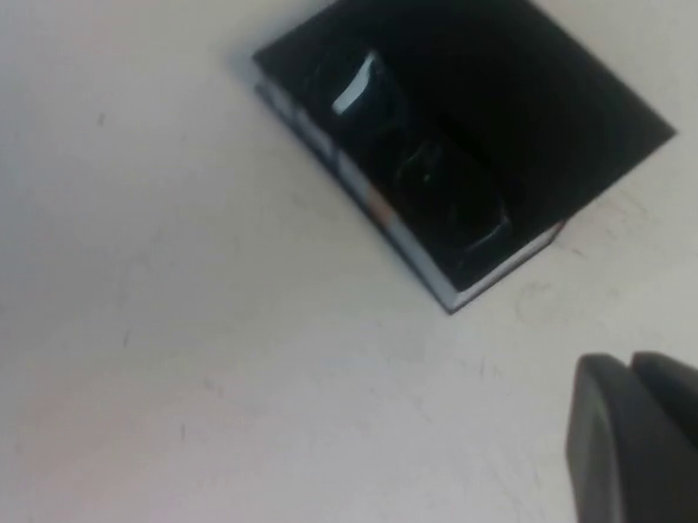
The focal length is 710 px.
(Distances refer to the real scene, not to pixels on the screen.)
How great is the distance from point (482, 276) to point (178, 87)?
0.654ft

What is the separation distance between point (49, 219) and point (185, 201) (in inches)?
2.78

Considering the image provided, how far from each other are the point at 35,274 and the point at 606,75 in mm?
299

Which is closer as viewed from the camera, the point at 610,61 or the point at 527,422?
the point at 527,422

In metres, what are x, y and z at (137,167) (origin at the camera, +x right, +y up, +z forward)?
(-0.113, 0.050, 0.382)

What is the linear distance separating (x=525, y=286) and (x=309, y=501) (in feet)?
0.487

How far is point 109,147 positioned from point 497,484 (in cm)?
26.3

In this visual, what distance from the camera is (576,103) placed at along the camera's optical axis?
13.55 inches

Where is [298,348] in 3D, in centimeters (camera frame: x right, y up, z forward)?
(-2.5, -4.3, 35.1)

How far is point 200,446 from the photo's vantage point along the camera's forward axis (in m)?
0.337

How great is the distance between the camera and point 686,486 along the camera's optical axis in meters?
0.067

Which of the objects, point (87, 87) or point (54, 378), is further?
point (87, 87)

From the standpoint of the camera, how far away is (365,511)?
0.326 meters

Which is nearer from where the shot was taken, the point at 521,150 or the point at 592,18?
the point at 521,150

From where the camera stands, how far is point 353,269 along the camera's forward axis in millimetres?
364

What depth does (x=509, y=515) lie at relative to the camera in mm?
326

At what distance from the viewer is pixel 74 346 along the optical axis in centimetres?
35.2

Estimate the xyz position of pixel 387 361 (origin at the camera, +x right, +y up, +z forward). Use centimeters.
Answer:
(1.9, -4.9, 34.8)

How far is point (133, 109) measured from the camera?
0.394m

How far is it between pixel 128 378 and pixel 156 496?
0.057 meters

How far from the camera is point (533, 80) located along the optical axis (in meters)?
0.350
